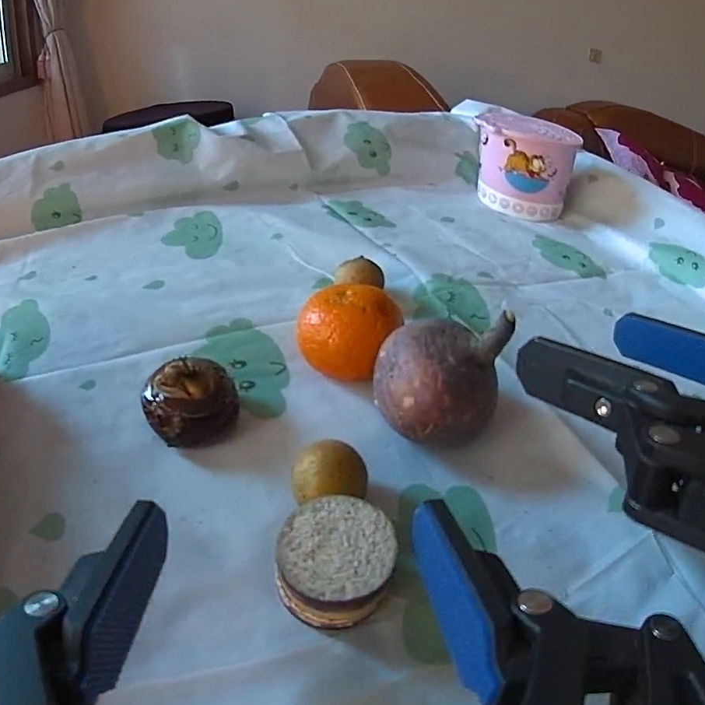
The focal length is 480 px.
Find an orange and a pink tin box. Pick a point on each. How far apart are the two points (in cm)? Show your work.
Orange: at (344, 324), depth ≈ 18.8 cm
Pink tin box: at (526, 155), depth ≈ 33.0 cm
Offset in the image plane ≈ 24.5 cm
Depth offset = 33.0 - 18.8 = 14.2 cm
Straight-line distance = √(offset in the image plane² + depth offset²) = √(24.5² + 14.2²) = 28.3 cm
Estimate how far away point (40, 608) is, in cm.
6.9
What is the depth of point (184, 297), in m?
0.258
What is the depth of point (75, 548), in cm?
14.1
